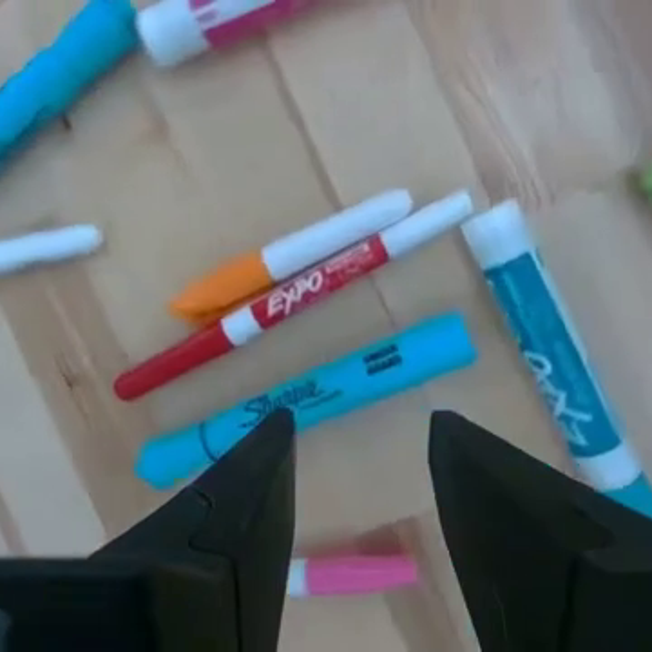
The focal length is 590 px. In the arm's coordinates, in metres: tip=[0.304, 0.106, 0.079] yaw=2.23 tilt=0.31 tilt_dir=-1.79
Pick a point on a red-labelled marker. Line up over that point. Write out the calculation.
Red-labelled marker: at (323, 279)
Going straight down, the gripper lands at: (388, 360)
Gap right in the picture ≈ -0.022 m
Gap up in the picture ≈ 0.025 m
Picture right, in the arm's axes = (cos(yaw), sin(yaw)) = (cos(2.23), sin(2.23)) = (-0.612, 0.790)
Picture up, in the arm's axes = (-sin(yaw), cos(yaw)) = (-0.790, -0.612)
Move = gap right × picture right + gap up × picture up = -0.022 × (-0.612, 0.790) + 0.025 × (-0.790, -0.612) = (-0.006, -0.033) m
Target = tip + move = (0.304, 0.106) + (-0.006, -0.033) = (0.298, 0.073) m
Length of the move = √((-0.006)² + (-0.033)²) = 0.034 m
Lined up to begin with (within 0.02 m)? 0.034 ≥ 0.02, so no
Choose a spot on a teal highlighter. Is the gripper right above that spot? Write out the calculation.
Teal highlighter: at (426, 352)
Going straight down, the gripper lands at: (388, 360)
Gap right in the picture ≈ 0.011 m
Gap up in the picture ≈ 0.003 m
Picture right, in the arm's axes = (cos(yaw), sin(yaw)) = (cos(2.23), sin(2.23)) = (-0.612, 0.790)
Picture up, in the arm's axes = (-sin(yaw), cos(yaw)) = (-0.790, -0.612)
Move = gap right × picture right + gap up × picture up = 0.011 × (-0.612, 0.790) + 0.003 × (-0.790, -0.612) = (-0.009, 0.007) m
Target = tip + move = (0.304, 0.106) + (-0.009, 0.007) = (0.295, 0.113) m
Length of the move = √((-0.009)² + 0.007²) = 0.011 m
Lined up (within 0.02 m)? 0.011 < 0.02, so yes
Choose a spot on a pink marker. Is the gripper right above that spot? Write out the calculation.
Pink marker: at (185, 28)
Going straight down, the gripper lands at: (388, 360)
Gap right in the picture ≈ -0.065 m
Gap up in the picture ≈ 0.104 m
Picture right, in the arm's axes = (cos(yaw), sin(yaw)) = (cos(2.23), sin(2.23)) = (-0.612, 0.790)
Picture up, in the arm's axes = (-sin(yaw), cos(yaw)) = (-0.790, -0.612)
Move = gap right × picture right + gap up × picture up = -0.065 × (-0.612, 0.790) + 0.104 × (-0.790, -0.612) = (-0.042, -0.115) m
Target = tip + move = (0.304, 0.106) + (-0.042, -0.115) = (0.262, -0.009) m
Length of the move = √((-0.042)² + (-0.115)²) = 0.122 m
Lined up (within 0.02 m)? 0.122 ≥ 0.02, so no
